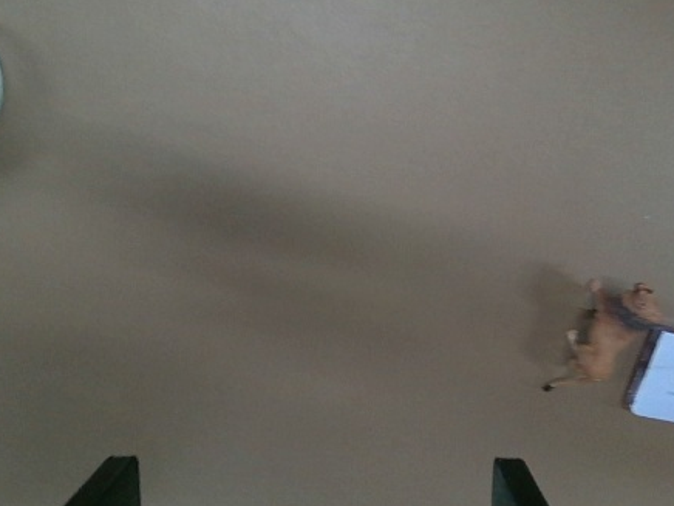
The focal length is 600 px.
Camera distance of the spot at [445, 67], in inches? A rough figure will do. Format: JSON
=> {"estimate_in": 18}
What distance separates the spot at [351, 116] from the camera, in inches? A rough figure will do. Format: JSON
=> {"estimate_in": 18}
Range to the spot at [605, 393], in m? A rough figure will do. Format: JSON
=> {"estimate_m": 0.55}
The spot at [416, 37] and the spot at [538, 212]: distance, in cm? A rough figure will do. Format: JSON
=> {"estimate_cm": 18}
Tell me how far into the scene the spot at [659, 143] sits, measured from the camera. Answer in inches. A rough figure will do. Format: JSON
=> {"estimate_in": 19}
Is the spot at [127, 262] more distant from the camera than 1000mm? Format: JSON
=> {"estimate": false}
